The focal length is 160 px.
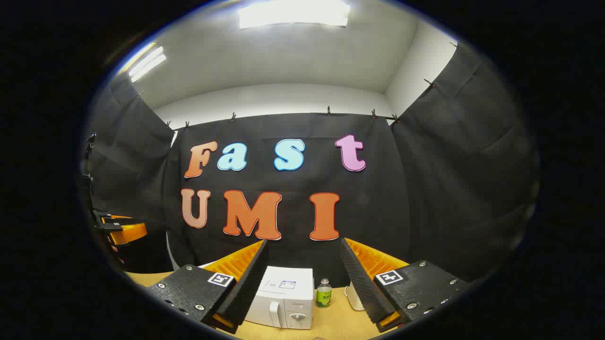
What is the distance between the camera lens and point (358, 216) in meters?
0.763

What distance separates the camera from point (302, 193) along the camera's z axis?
2.656ft

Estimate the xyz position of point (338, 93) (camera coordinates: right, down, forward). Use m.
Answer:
(0.514, -1.371, 1.900)

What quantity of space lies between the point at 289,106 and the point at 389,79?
171.5 cm

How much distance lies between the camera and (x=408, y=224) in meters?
0.710

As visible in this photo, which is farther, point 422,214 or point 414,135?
point 414,135

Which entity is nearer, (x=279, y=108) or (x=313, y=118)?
(x=313, y=118)

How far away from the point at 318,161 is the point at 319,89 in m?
1.735

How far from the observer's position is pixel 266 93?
72.73 inches

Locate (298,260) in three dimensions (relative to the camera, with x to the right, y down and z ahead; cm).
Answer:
(-3.1, 53.3, 68.8)

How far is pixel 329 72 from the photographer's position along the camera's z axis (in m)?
1.728

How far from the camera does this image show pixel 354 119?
1027 millimetres

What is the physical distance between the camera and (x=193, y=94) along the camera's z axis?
1806 millimetres

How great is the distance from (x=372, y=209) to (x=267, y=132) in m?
0.872

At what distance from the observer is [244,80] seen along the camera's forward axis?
1.803 meters

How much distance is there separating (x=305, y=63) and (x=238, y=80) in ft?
3.532

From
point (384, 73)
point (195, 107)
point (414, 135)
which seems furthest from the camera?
point (195, 107)

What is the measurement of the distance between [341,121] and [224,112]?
1.618 m

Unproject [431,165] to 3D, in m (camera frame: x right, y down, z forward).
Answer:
(0.753, -0.055, 0.649)

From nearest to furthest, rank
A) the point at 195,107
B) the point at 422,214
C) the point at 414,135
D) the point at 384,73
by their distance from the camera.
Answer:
the point at 422,214 < the point at 414,135 < the point at 384,73 < the point at 195,107

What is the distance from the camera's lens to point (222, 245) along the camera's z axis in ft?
2.313

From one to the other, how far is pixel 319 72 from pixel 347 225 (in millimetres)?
2255

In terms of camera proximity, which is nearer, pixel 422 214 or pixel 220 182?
pixel 422 214
